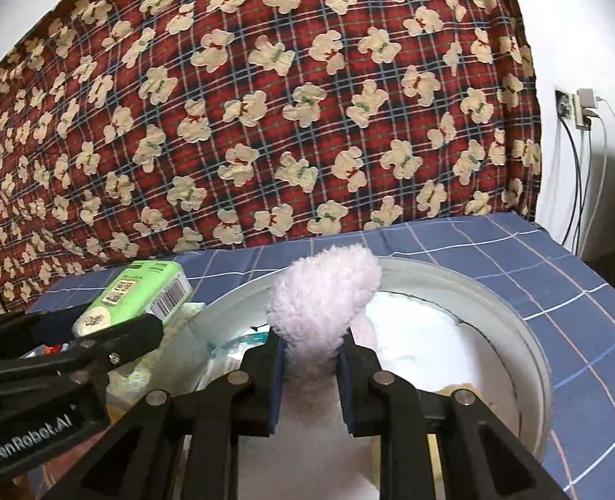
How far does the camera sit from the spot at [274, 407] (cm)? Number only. 6.9
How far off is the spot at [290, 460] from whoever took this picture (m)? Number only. 0.142
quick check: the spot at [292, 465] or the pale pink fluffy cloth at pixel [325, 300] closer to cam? pale pink fluffy cloth at pixel [325, 300]
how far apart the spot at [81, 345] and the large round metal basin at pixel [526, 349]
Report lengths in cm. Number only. 25.8
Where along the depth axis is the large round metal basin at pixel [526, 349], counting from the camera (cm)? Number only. 13.9
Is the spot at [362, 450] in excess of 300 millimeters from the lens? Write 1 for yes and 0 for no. 0
